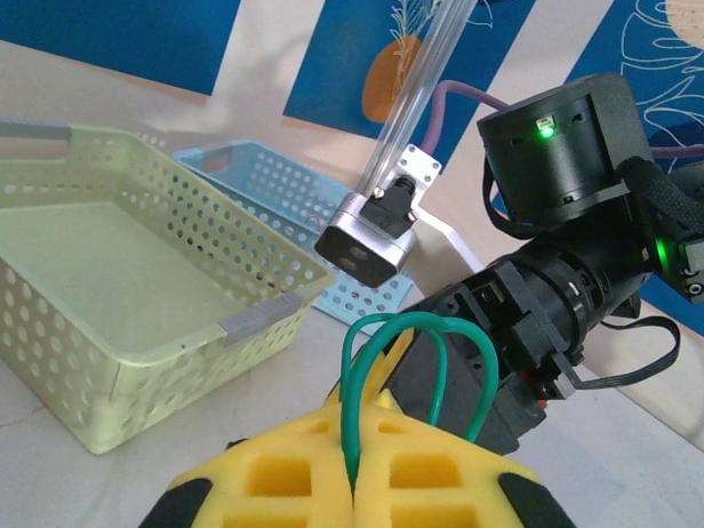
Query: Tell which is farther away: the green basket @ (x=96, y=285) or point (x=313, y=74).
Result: Point (x=313, y=74)
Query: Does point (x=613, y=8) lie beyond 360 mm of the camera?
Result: Yes
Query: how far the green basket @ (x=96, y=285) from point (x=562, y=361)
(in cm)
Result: ~34.6 cm
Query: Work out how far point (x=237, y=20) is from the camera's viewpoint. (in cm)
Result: ~53.9 cm
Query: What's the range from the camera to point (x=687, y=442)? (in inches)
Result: ~23.4 in
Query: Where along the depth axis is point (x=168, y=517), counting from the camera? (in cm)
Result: ~5.6 cm
